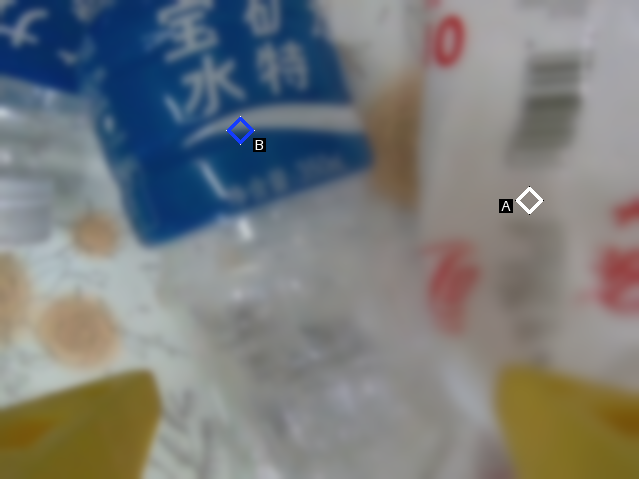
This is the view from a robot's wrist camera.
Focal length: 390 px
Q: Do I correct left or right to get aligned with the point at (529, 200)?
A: right
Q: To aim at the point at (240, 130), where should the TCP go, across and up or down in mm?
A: left 16 mm, up 59 mm
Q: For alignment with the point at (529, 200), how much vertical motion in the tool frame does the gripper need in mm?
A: up 35 mm
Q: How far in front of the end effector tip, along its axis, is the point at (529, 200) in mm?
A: 35 mm
